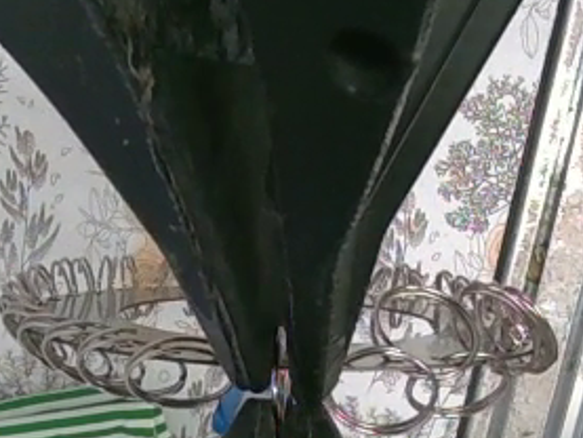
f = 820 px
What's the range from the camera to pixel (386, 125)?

Its depth is about 8.5 centimeters.

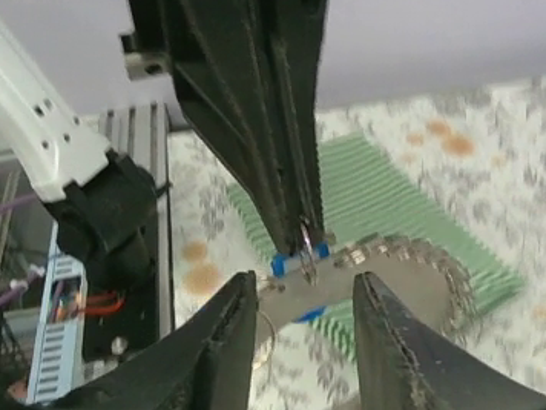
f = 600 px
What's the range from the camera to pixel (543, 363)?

Its depth is about 51.8 centimeters.

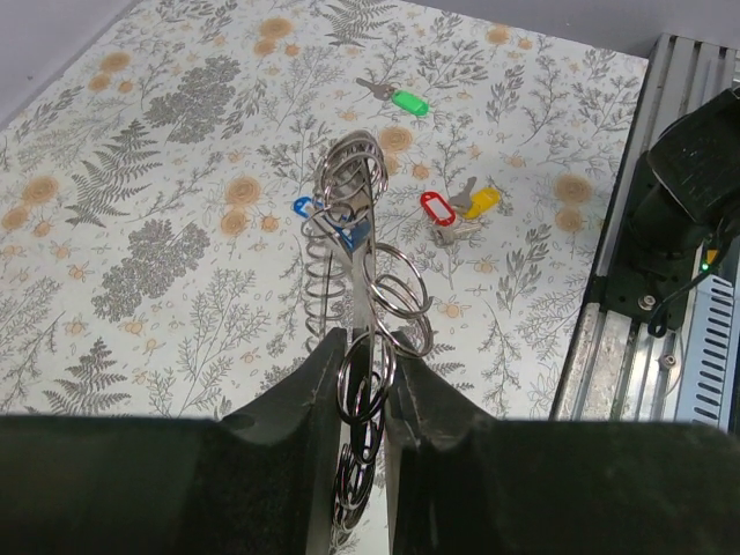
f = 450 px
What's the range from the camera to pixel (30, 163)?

Its depth is about 52.8 centimeters.

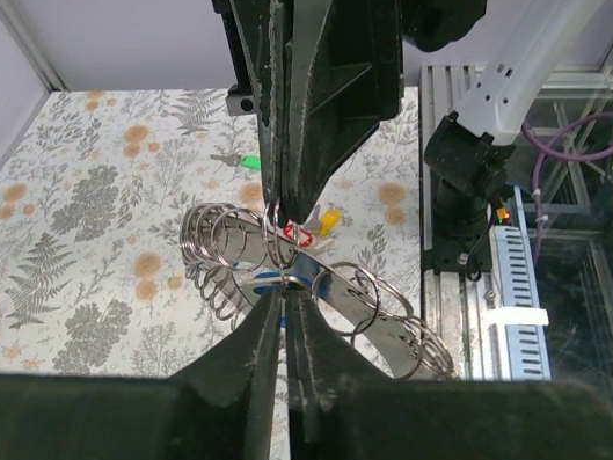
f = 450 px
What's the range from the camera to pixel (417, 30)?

Its depth is about 27.0 centimeters.

